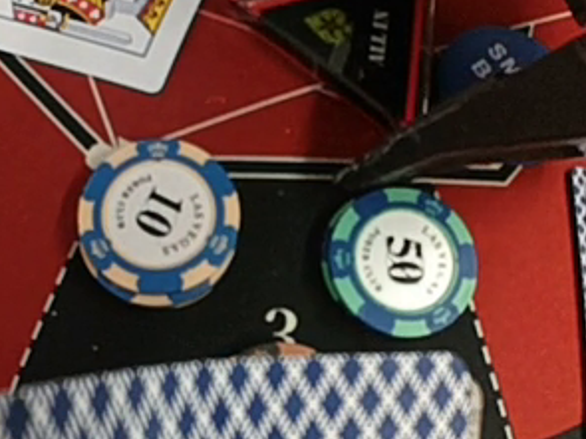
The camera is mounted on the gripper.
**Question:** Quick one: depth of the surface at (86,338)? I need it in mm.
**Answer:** 162 millimeters from the camera.

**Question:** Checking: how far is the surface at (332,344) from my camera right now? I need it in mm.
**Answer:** Depth: 170 millimeters.

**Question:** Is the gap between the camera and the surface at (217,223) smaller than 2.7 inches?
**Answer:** nope

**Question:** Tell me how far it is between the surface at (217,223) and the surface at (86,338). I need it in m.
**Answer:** Looks like 0.045 meters.

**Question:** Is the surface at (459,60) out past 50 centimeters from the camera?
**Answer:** nope

